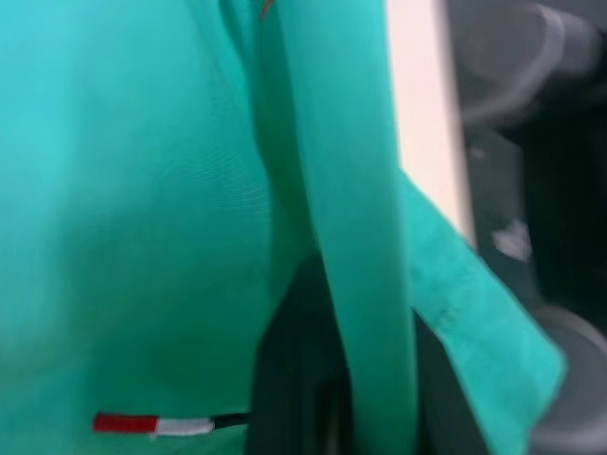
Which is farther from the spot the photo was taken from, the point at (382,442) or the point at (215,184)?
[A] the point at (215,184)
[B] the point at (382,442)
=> [A] the point at (215,184)
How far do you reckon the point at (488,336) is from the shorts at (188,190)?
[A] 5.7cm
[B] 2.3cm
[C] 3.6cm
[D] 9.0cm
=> [D] 9.0cm
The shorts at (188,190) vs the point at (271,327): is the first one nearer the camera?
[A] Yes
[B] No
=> [B] No
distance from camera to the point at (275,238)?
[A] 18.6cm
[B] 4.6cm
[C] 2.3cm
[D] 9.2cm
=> [D] 9.2cm
